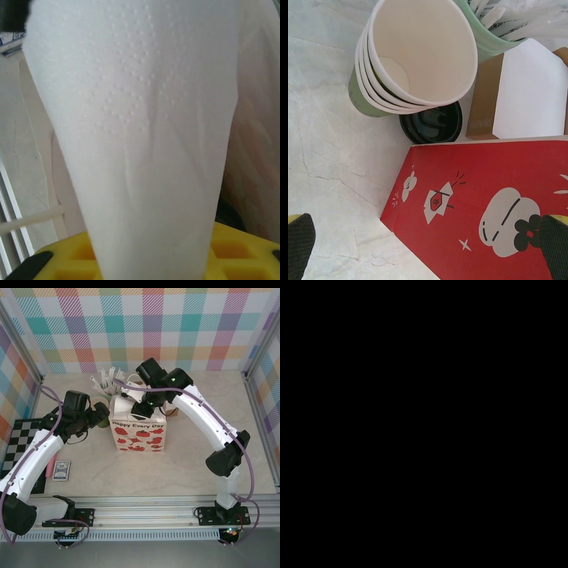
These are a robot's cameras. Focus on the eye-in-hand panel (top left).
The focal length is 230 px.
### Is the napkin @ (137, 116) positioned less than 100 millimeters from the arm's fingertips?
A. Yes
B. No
A. Yes

